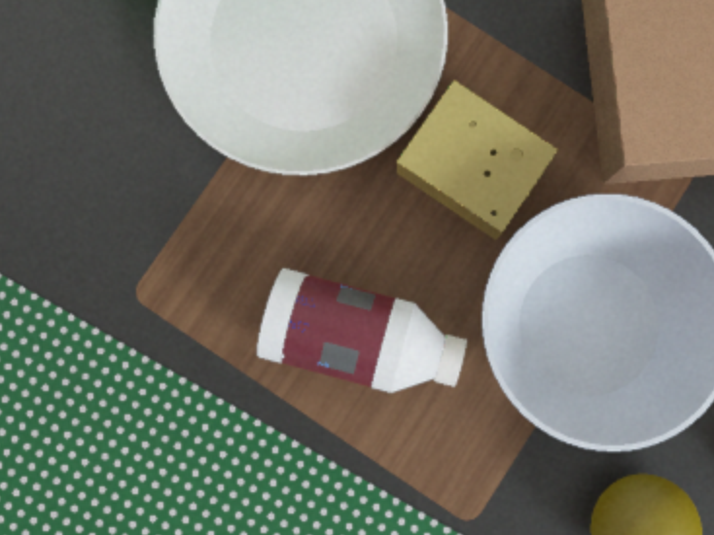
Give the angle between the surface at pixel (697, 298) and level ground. about 68 degrees
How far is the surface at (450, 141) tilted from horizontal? about 0 degrees
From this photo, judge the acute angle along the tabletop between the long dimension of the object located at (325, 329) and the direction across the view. about 15 degrees
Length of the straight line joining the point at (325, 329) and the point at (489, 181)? about 5.4 inches
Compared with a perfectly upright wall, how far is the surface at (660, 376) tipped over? about 31 degrees
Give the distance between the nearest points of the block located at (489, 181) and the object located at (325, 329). about 2.6 inches
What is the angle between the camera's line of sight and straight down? about 6 degrees
